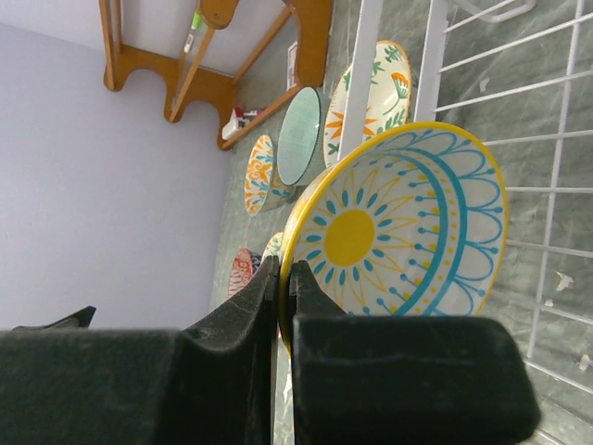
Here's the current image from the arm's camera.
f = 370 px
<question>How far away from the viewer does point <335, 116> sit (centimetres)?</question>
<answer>~35.6 cm</answer>
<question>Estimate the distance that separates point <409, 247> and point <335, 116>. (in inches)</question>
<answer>~7.9 in</answer>
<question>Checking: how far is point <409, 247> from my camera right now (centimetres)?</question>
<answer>~19.5 cm</answer>
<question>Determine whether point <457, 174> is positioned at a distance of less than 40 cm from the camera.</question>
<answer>Yes</answer>
